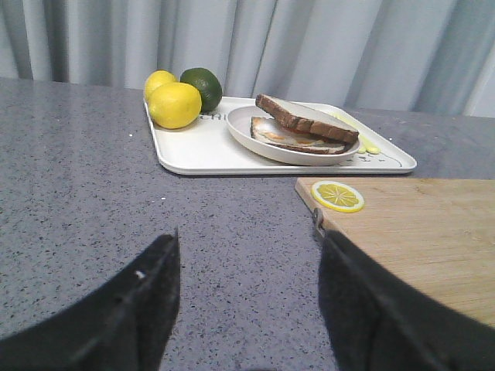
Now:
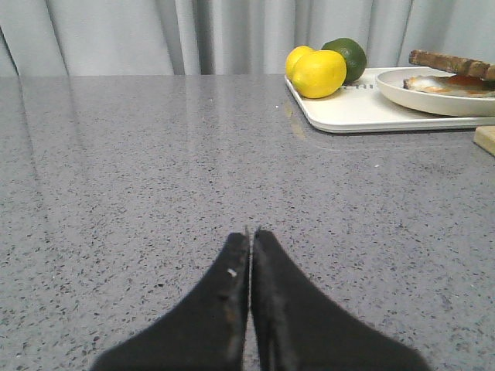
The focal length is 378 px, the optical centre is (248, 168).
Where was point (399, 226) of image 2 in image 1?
[217, 286]
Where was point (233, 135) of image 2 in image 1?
[76, 172]
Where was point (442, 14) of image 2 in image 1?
[291, 53]
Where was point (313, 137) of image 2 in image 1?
[161, 178]
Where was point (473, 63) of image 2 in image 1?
[300, 120]
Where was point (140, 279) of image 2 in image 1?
out of view
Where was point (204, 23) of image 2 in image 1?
[58, 26]
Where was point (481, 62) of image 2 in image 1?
[307, 120]
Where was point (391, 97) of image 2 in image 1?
[237, 138]
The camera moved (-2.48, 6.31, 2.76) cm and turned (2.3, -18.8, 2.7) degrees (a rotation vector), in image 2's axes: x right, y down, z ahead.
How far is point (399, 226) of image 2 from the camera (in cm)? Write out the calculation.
Same point in image 1: (217, 286)
Lens distortion: small
With the camera's turn undone = (217, 286) rotated by (-2.3, 18.8, -2.7) degrees = (350, 305)
Shift in y = 305 - 226 = 79 px
Pixels from centre = 305 - 168 = 137 px
Depth = (focal length * move down - pixels from centre * move ahead) / shift = (378 * 6.31 - 137 * 2.76) / 79 = (2385.18 - 378.12) / 79 = 2007.06 / 79 = 25.4 cm
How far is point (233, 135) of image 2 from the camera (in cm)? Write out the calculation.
Same point in image 1: (76, 172)
Lens distortion: small
With the camera's turn undone = (76, 172) rotated by (-2.3, 18.8, -2.7) degrees = (211, 191)
Shift in y = 191 - 135 = 56 px
Pixels from centre = 191 - 168 = 23 px
Depth = (focal length * move down - pixels from centre * move ahead) / shift = (378 * 6.31 - 23 * 2.76) / 56 = (2385.18 - 63.48) / 56 = 2321.7 / 56 = 41.5 cm
